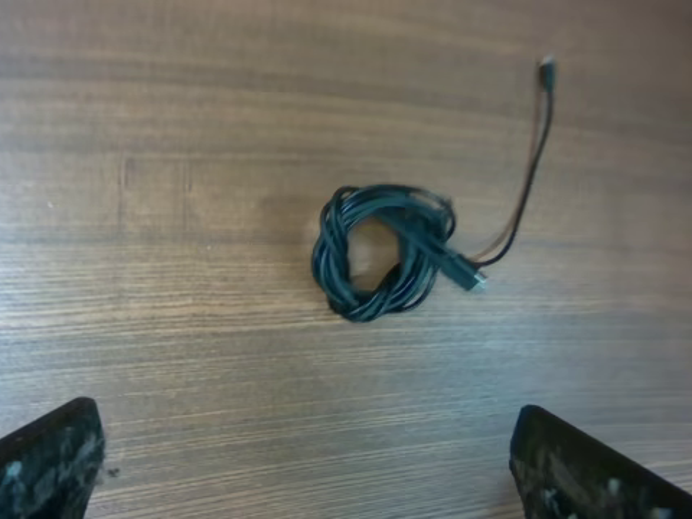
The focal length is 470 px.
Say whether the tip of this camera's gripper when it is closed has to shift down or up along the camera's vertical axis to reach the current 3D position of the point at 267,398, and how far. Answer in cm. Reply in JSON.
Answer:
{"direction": "down", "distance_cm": 4.9}

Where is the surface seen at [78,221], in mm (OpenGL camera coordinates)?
(-149, 21, -249)

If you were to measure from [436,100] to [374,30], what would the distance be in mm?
67

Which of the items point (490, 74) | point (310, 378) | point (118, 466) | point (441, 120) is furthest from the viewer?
point (490, 74)

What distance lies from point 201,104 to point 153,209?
73 mm

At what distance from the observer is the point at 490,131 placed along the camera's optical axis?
36.2 centimetres

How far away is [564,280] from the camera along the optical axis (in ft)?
1.209

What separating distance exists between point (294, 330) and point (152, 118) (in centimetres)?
15.4

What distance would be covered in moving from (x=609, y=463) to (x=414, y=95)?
308 mm

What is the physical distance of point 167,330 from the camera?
0.259 meters

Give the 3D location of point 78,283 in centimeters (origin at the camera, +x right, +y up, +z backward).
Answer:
(-14.6, -1.3, -24.5)

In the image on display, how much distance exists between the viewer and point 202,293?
269 millimetres

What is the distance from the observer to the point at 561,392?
353mm

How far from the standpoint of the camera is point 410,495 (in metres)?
0.299

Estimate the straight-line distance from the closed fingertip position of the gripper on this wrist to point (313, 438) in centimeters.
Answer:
20.1

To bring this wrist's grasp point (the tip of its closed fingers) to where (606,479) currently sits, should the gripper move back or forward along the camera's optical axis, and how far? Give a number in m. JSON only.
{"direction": "back", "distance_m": 0.025}

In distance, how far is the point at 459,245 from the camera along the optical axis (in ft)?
1.107

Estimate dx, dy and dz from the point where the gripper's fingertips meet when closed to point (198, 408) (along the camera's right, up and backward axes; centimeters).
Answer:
(-7.6, -5.1, -16.5)

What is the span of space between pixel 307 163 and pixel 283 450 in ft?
0.585

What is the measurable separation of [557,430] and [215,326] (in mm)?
218

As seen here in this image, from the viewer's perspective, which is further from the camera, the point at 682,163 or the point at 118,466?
the point at 682,163

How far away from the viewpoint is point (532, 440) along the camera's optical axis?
0.090 m

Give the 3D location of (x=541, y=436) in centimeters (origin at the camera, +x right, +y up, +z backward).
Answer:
(3.6, -3.2, -8.8)

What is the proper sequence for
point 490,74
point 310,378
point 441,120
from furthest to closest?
point 490,74 → point 441,120 → point 310,378

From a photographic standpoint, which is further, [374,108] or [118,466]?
[374,108]

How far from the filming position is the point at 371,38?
33.4cm
